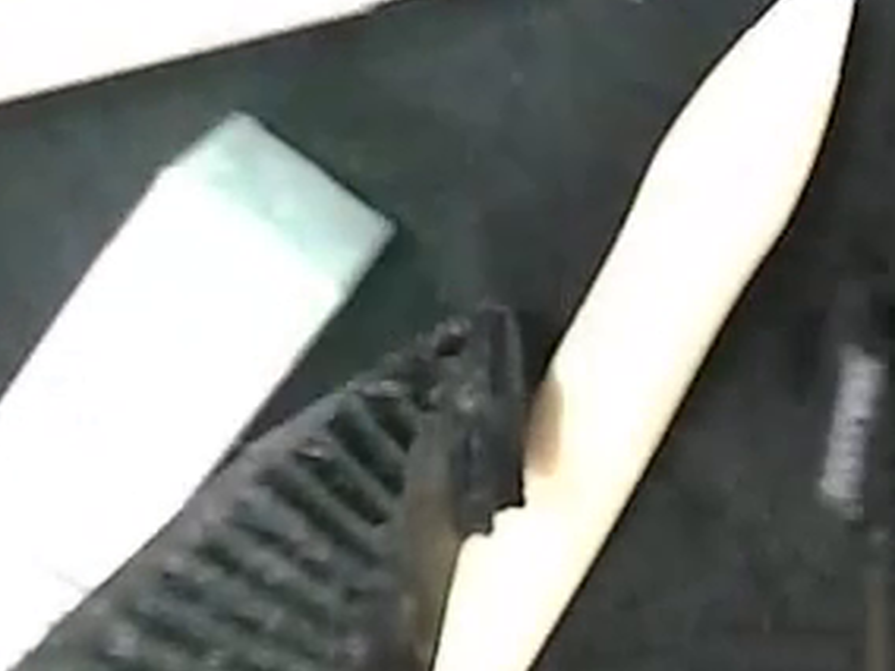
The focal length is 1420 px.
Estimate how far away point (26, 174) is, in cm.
13.1
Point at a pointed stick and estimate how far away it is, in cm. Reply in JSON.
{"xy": [698, 196], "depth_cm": 11.9}
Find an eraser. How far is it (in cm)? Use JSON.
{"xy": [105, 417], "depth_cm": 12.6}
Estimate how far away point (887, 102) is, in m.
0.12
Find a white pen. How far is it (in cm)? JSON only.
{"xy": [105, 1], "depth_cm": 11.8}
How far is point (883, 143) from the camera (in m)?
0.12
